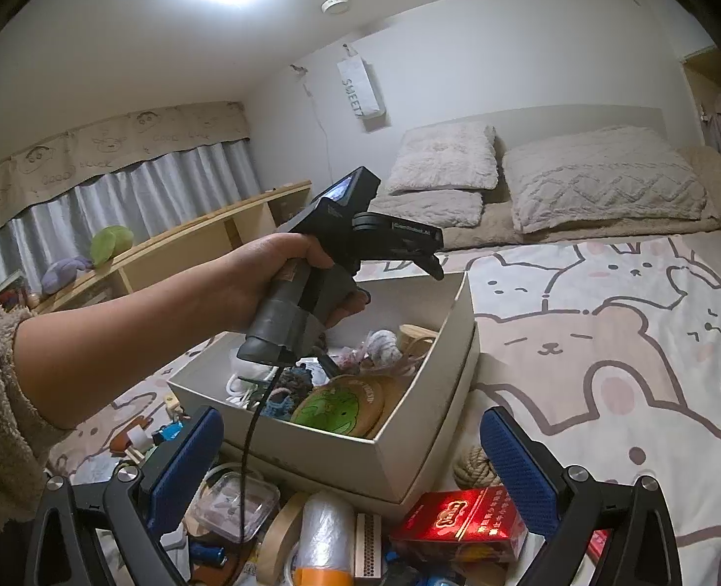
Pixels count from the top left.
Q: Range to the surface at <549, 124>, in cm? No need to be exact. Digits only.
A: 87
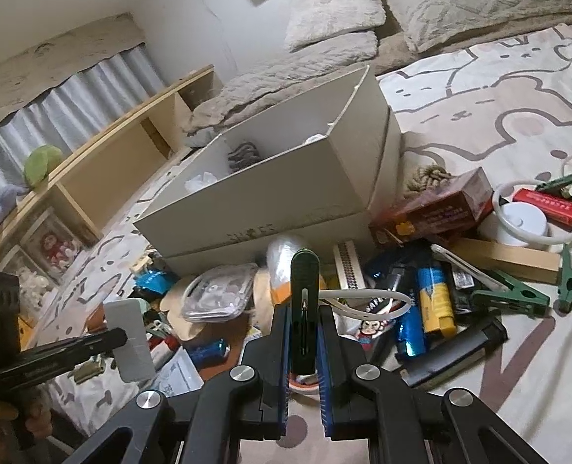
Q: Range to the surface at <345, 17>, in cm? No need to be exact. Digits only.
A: 85
